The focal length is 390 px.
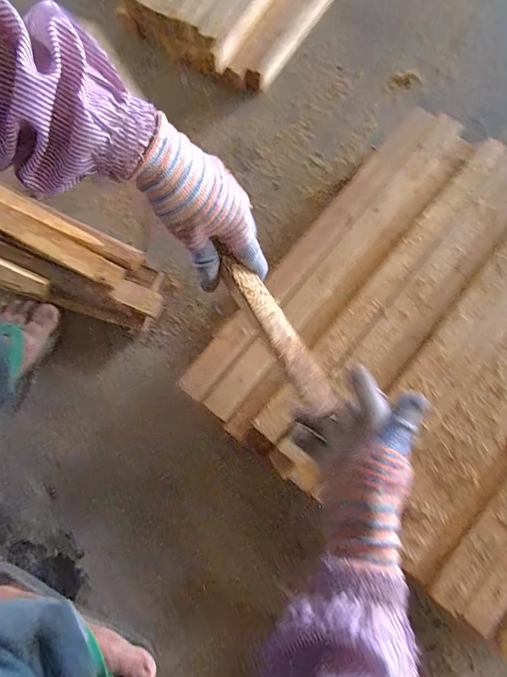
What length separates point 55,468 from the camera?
54.5 centimetres

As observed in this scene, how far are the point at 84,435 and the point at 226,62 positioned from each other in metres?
0.591

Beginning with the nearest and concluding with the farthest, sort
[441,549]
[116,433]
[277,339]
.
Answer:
[277,339] → [441,549] → [116,433]

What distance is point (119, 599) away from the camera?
0.511 meters

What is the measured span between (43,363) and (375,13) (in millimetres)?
786

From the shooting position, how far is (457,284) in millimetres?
513

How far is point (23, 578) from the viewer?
1.651 feet

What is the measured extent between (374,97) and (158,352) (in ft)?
1.736

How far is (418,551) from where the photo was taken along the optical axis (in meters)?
0.455

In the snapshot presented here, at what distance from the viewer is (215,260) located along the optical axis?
1.125 feet

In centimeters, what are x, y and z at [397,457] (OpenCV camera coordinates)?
(10.4, 8.6, 28.6)

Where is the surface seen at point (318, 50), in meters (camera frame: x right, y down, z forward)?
(0.108, -0.477, 0.654)

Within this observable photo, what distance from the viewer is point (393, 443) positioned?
11.46 inches

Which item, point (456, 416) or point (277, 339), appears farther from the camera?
point (456, 416)

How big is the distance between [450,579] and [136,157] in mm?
535

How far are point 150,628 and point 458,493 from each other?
0.418m

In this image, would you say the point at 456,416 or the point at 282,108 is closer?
the point at 456,416

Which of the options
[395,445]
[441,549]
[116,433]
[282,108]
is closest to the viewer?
[395,445]

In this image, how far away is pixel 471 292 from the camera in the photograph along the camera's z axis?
20.11 inches

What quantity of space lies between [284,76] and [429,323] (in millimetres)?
462

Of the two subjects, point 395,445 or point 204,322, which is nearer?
point 395,445

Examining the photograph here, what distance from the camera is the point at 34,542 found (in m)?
0.519

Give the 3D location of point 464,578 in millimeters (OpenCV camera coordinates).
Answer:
(242, 275, 452)
